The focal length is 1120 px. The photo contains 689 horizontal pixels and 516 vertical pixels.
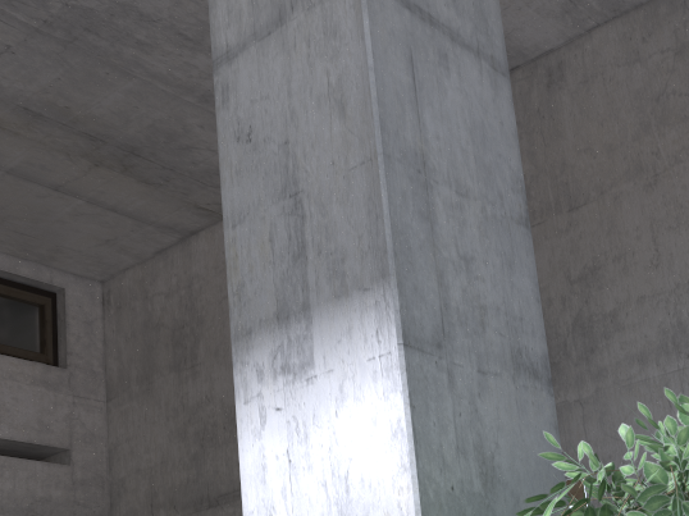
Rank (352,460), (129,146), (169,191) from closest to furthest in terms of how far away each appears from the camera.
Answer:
(352,460)
(129,146)
(169,191)

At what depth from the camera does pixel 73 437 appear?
769cm

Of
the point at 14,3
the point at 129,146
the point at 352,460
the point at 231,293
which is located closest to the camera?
the point at 352,460

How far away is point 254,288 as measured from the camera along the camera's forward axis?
7.08 feet

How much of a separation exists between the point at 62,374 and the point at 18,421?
0.53 metres

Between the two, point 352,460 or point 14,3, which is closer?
point 352,460

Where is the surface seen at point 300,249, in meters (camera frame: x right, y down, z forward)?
(-0.08, -0.01, 2.10)

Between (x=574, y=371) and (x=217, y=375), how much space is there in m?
2.65

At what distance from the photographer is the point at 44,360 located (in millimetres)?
7846

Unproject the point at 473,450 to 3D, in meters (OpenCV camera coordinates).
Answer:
(0.23, 0.33, 1.94)

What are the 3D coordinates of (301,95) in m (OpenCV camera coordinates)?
(-0.08, -0.30, 2.21)

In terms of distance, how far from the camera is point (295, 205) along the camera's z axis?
7.02 ft

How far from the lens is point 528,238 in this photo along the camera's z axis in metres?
2.36

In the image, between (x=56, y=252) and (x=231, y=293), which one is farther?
(x=56, y=252)

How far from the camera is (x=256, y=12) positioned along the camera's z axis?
236cm

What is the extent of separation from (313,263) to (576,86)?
425 centimetres

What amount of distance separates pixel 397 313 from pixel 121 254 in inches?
248

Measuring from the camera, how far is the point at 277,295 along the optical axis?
211 cm

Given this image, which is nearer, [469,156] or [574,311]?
[469,156]

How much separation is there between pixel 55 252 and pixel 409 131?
6.13 m

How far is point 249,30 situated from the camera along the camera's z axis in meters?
2.36

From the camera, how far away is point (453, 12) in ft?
7.94

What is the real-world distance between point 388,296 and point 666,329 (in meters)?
3.67
